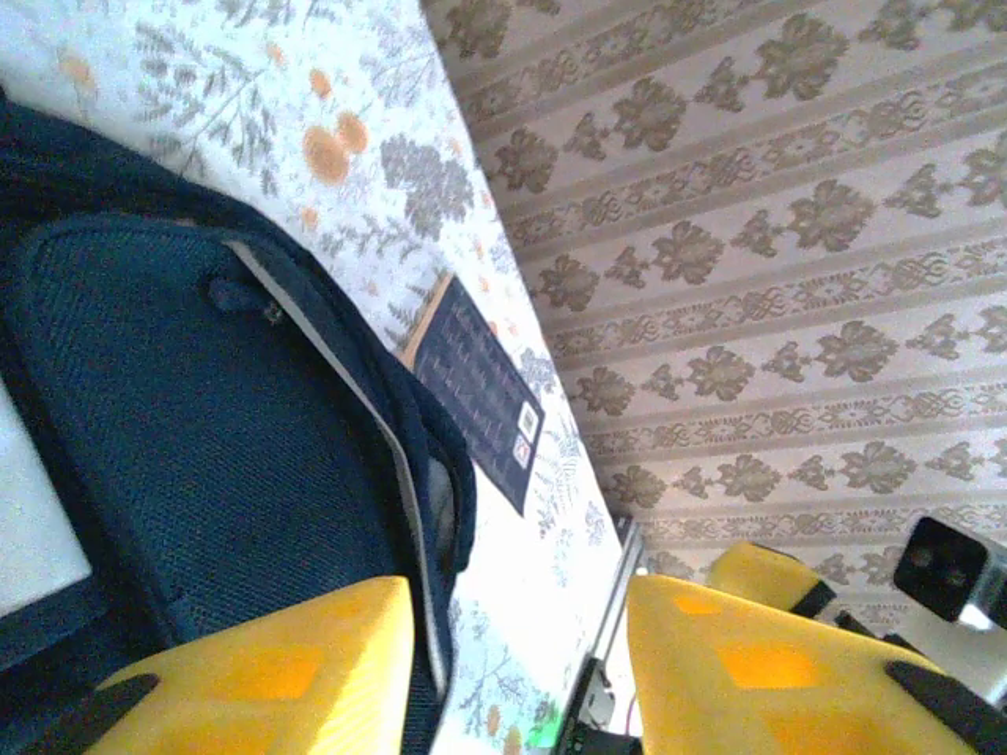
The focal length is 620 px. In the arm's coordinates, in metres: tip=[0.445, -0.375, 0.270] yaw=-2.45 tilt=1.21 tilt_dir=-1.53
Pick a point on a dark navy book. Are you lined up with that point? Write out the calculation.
Dark navy book: pixel (479, 386)
Going straight down, the gripper lands at: (73, 616)
Gap right in the image ≈ 0.312 m
Gap up in the image ≈ 0.189 m
Image right, in the arm's axes = (cos(yaw), sin(yaw)) = (cos(-2.45), sin(-2.45)) = (-0.770, -0.638)
Image up, in the arm's axes = (-sin(yaw), cos(yaw)) = (0.638, -0.770)
Move = gap right · image right + gap up · image up = 0.312 · (-0.770, -0.638) + 0.189 · (0.638, -0.770) = (-0.120, -0.345) m
Target = tip + move = (0.445, -0.375) + (-0.120, -0.345) = (0.325, -0.720) m
Length of the move = √((-0.120)² + (-0.345)²) = 0.365 m
Lined up (within 0.02 m)? 0.365 ≥ 0.02, so no
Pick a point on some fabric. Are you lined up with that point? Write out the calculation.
Fabric: pixel (175, 409)
Going straight down, the gripper lands at: (73, 616)
Gap right in the image ≈ 0.017 m
Gap up in the image ≈ 0.064 m
Image right, in the arm's axes = (cos(yaw), sin(yaw)) = (cos(-2.45), sin(-2.45)) = (-0.770, -0.638)
Image up, in the arm's axes = (-sin(yaw), cos(yaw)) = (0.638, -0.770)
Move = gap right · image right + gap up · image up = 0.017 · (-0.770, -0.638) + 0.064 · (0.638, -0.770) = (0.028, -0.060) m
Target = tip + move = (0.445, -0.375) + (0.028, -0.060) = (0.473, -0.435) m
Length of the move = √(0.028² + (-0.060)²) = 0.066 m
Lined up (within 0.02 m)? 0.066 ≥ 0.02, so no
